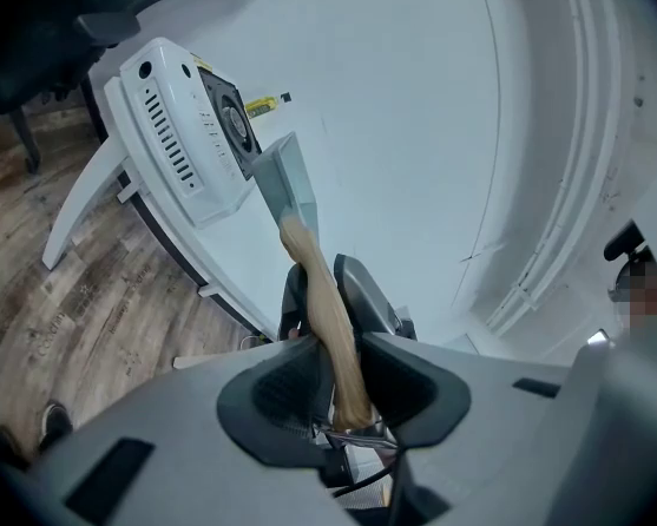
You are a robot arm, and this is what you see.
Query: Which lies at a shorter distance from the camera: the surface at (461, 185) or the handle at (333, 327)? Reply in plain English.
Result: The handle at (333, 327) is the nearer one.
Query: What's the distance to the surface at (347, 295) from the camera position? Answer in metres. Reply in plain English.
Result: That's 0.114 metres.
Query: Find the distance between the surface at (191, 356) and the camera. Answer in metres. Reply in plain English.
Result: The depth is 0.870 metres.
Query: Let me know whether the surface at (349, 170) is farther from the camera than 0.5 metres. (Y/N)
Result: Y
